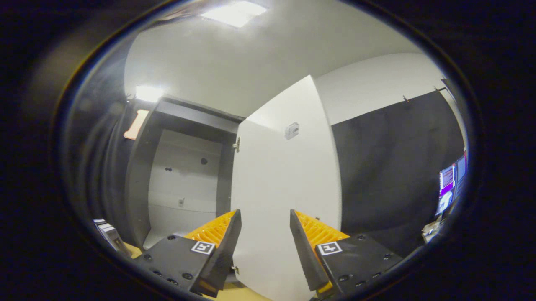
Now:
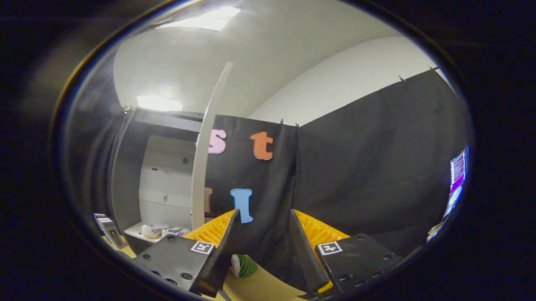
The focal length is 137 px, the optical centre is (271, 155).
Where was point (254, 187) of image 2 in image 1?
hidden
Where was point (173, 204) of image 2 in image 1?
[190, 209]
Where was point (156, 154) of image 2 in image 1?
[167, 153]
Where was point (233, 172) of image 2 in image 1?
hidden
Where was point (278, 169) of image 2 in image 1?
hidden
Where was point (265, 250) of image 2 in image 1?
hidden
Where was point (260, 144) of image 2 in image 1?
hidden
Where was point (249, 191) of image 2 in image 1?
hidden
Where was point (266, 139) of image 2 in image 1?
hidden
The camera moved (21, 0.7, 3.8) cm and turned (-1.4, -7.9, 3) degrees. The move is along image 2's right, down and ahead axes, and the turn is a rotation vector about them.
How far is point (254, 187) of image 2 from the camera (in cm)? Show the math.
Match in image 1: hidden, so can't triangulate
Depth: about 97.2 cm
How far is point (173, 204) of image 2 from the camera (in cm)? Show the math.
Match in image 1: (190, 209)
Lens distortion: too large to triangulate
Depth: about 54.7 cm
